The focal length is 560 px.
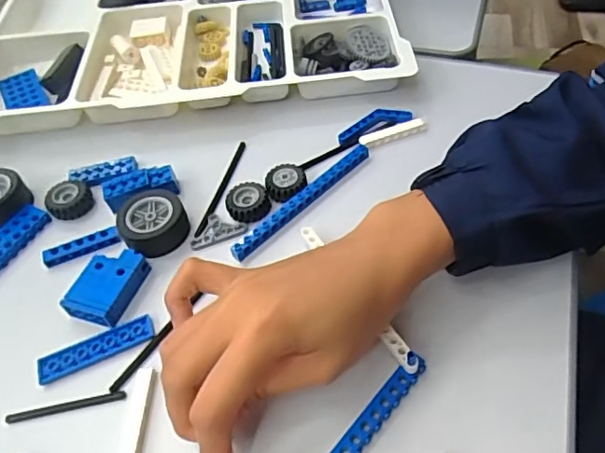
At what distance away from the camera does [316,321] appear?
10.71 inches

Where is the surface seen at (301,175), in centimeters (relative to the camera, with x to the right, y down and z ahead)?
(0.1, -3.8, 40.8)

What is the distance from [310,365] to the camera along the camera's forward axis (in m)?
0.280

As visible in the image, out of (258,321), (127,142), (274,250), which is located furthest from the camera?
(127,142)

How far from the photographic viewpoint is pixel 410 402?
12.32 inches

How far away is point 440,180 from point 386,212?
37 mm

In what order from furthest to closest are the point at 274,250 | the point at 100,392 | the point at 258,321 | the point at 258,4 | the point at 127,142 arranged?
1. the point at 258,4
2. the point at 127,142
3. the point at 274,250
4. the point at 100,392
5. the point at 258,321

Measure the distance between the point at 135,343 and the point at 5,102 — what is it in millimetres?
273

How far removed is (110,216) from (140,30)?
0.222 m

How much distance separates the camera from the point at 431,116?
1.441ft

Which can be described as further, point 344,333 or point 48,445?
point 48,445

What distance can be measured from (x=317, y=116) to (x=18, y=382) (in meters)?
0.273

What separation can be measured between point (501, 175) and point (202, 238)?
204mm

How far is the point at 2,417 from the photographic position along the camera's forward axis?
1.116ft

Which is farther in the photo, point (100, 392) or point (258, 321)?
point (100, 392)

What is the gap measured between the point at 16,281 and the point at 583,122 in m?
0.373

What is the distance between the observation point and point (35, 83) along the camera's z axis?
508 mm

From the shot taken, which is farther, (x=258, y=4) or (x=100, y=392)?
(x=258, y=4)

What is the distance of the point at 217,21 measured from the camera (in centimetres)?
52.8

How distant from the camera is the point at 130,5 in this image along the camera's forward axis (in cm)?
53.0

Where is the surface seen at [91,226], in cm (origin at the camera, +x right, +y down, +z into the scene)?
(-14.6, -0.3, 42.2)

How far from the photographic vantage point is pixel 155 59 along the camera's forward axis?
1.685ft

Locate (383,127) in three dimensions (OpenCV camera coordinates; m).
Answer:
(0.065, -0.080, 0.433)
